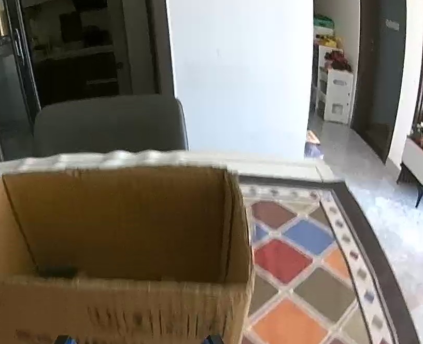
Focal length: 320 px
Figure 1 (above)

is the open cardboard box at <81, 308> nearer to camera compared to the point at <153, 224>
yes
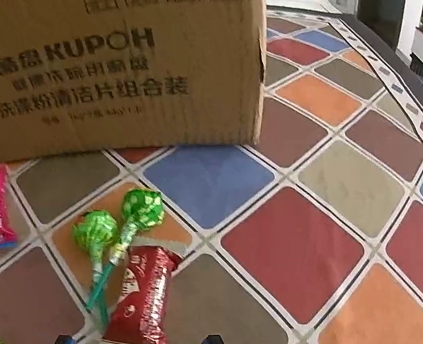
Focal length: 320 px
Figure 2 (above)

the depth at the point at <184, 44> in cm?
17.0cm
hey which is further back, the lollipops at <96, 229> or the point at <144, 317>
the lollipops at <96, 229>
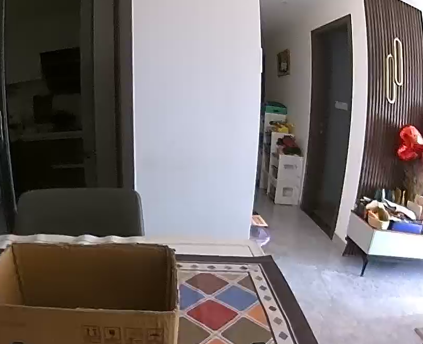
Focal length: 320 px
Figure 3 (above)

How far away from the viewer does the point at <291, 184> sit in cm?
373.2cm
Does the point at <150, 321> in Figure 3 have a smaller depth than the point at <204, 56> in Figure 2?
no
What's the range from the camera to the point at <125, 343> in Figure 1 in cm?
17.6cm
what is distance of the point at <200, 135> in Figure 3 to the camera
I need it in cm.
152.1cm
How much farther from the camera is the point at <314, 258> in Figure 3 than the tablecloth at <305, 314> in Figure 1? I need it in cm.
212.2cm
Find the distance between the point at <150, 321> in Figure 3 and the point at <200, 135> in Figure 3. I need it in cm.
128.8cm
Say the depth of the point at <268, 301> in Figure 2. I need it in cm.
15.1cm
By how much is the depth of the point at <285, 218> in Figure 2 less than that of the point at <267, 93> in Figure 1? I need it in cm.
118.4cm
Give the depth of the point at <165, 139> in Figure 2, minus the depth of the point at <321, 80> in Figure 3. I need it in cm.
-311.7cm
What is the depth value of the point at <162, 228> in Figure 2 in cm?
18.3cm
